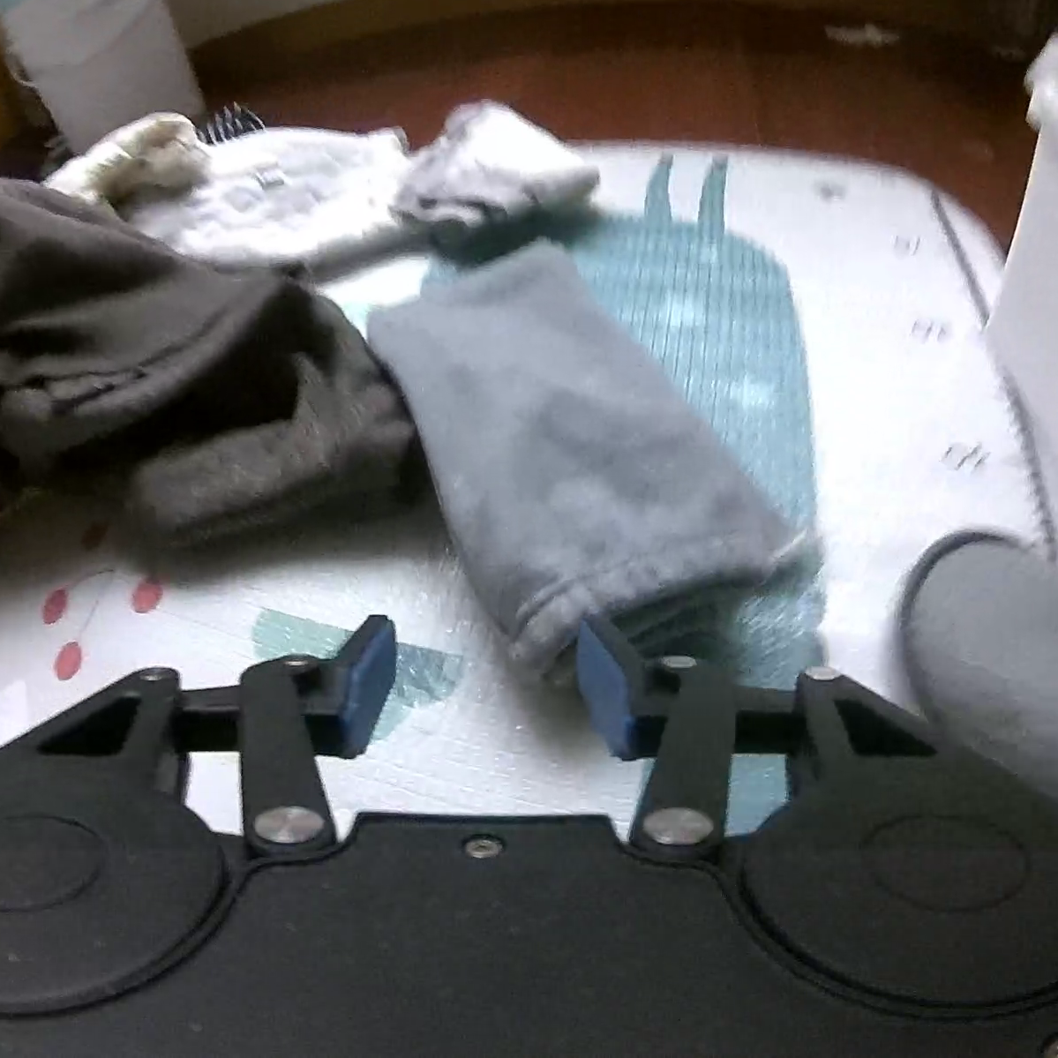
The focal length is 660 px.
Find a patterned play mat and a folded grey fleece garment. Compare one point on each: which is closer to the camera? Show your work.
Patterned play mat: pixel (216, 616), depth ~ 30.3 cm
Folded grey fleece garment: pixel (568, 440), depth ~ 26.3 cm
Compare the depths: 26.3 < 30.3
Closer: folded grey fleece garment
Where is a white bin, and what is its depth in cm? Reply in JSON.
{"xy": [101, 53], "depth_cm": 80.4}
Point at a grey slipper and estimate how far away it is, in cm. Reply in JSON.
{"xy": [1029, 669], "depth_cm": 16.9}
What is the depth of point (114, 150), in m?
0.421
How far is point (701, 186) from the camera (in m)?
0.455
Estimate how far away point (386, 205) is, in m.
0.473
